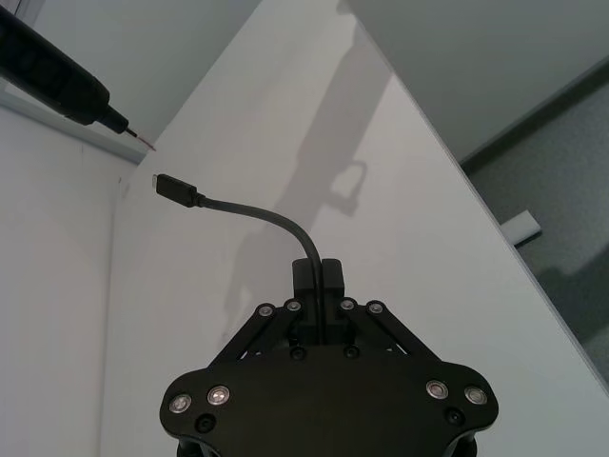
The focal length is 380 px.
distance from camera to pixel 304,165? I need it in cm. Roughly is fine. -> ~38 cm
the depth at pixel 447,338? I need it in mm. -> ~223 mm
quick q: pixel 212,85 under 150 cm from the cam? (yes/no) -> yes
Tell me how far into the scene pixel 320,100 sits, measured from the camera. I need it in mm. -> ~393 mm
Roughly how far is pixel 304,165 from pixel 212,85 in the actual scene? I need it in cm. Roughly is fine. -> ~37 cm
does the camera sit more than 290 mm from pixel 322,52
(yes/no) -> yes
